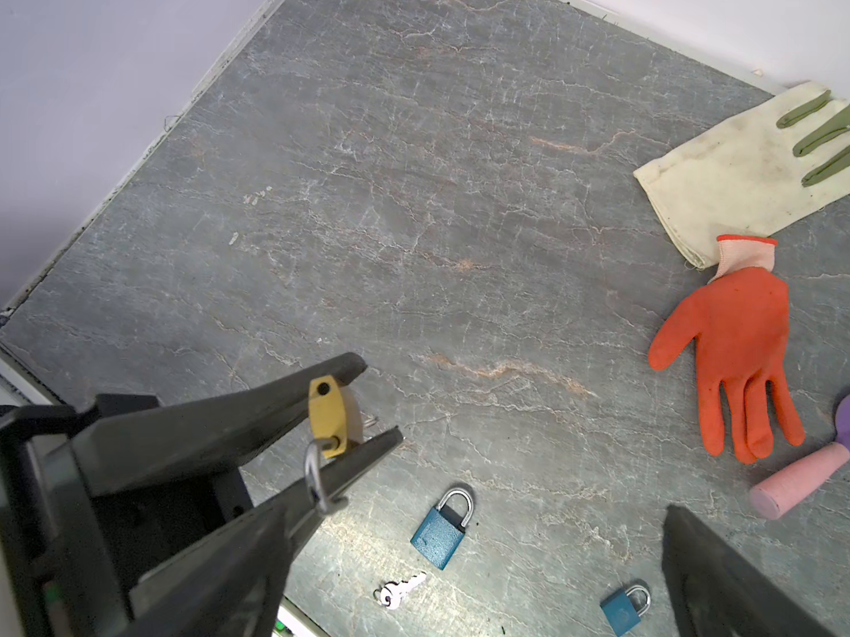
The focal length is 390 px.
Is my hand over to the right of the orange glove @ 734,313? No.
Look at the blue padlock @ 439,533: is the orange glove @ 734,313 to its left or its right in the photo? Right.
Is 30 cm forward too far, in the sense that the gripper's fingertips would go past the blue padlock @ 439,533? Yes.
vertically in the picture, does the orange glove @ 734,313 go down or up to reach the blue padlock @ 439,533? Down.
